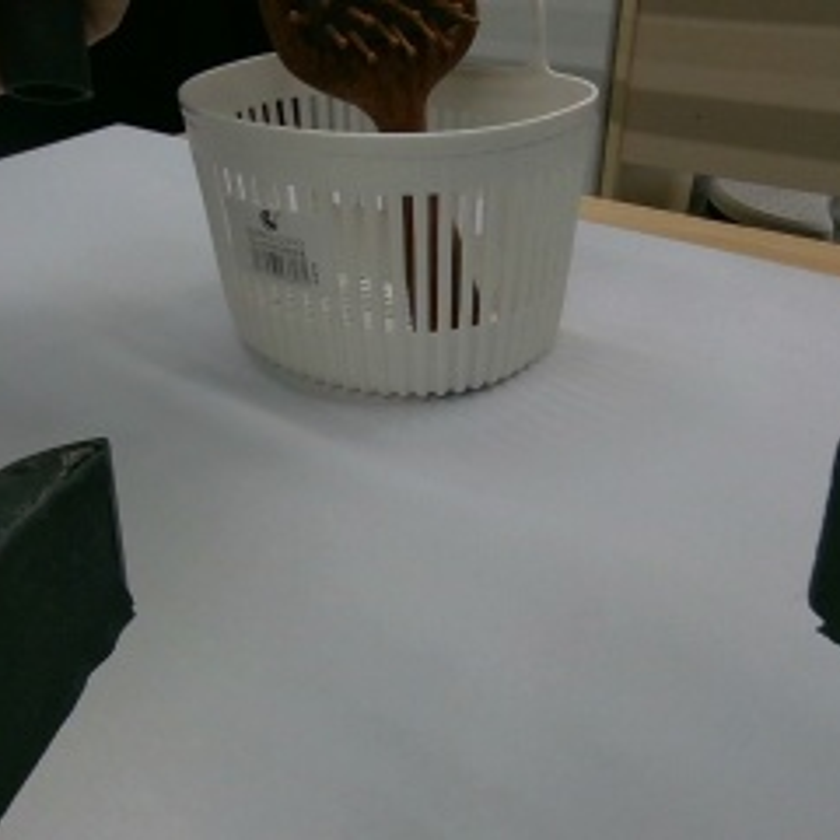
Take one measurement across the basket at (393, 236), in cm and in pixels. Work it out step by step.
Real size: about 13.6 cm
Edge pixels: (210, 224), (570, 228)
Apparent size = sqrt((570 - 210)^2 + (228 - 224)^2) = 360 px
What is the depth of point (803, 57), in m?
1.216
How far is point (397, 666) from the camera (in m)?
0.195
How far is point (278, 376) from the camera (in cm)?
31.2
